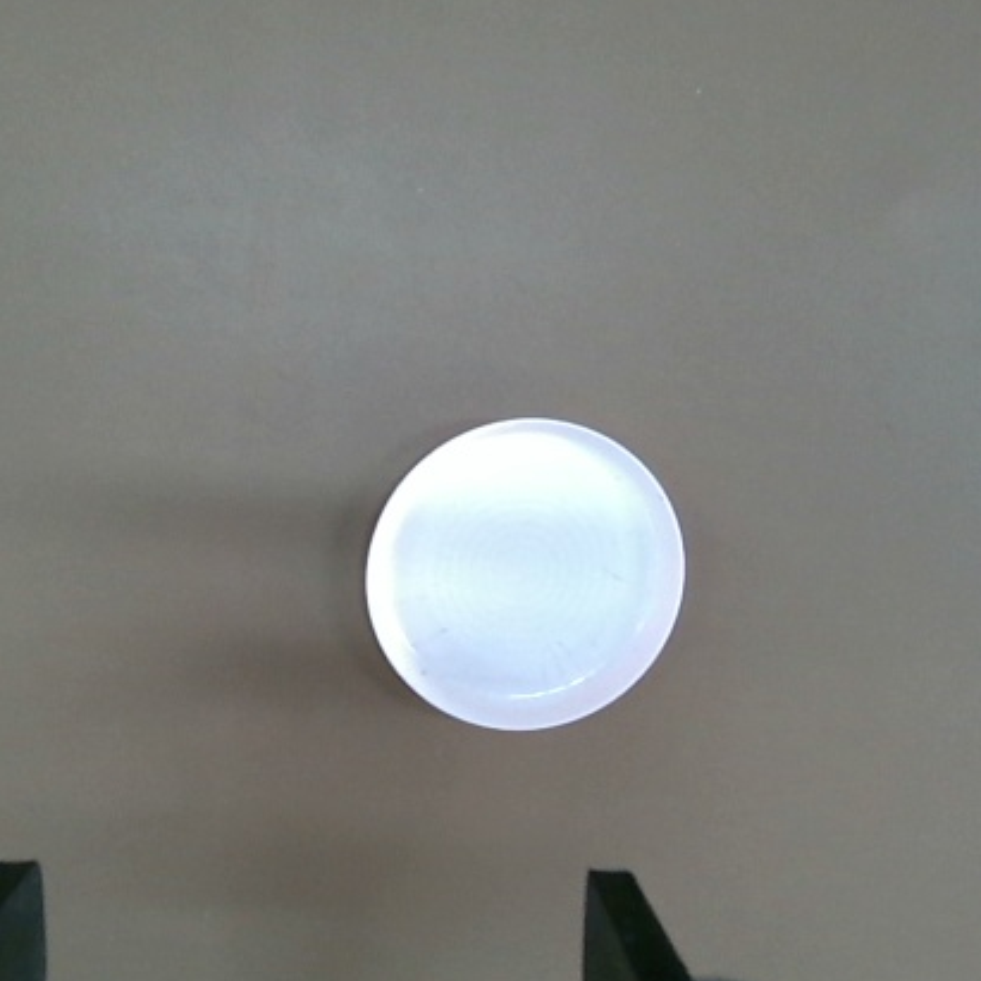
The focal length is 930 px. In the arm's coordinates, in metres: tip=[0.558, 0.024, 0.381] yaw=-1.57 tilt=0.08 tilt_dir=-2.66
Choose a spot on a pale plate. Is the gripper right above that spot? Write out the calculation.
Pale plate: pixel (523, 576)
Going straight down, the gripper lands at: (334, 537)
Offset right in the image ≈ 0.111 m
Offset up in the image ≈ -0.025 m
Image right, in the arm's axes = (cos(yaw), sin(yaw)) = (cos(-1.57), sin(-1.57)) = (0.001, -1.000)
Image up, in the arm's axes = (-sin(yaw), cos(yaw)) = (1.000, 0.001)
Move = offset right × image right + offset up × image up = 0.111 × (0.001, -1.000) + (-0.025) × (1.000, 0.001) = (-0.025, -0.111) m
Target = tip + move = (0.558, 0.024) + (-0.025, -0.111) = (0.533, -0.087) m
Length of the move = √((-0.025)² + (-0.111)²) = 0.114 m
Lined up (within 0.02 m)? 0.114 ≥ 0.02, so no
